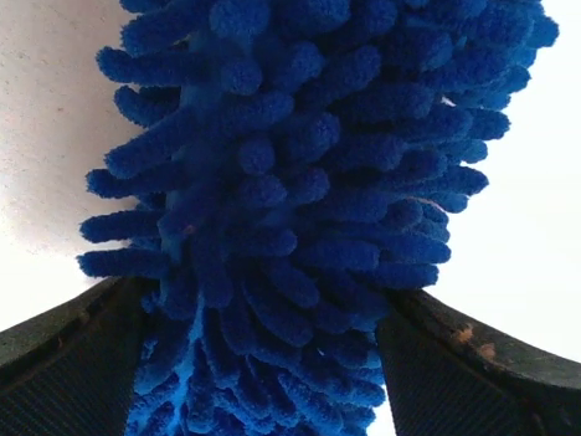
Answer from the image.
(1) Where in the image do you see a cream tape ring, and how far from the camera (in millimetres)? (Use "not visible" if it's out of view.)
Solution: not visible
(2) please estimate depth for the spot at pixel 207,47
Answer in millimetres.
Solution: 92
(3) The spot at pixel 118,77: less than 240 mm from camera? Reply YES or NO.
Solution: YES.
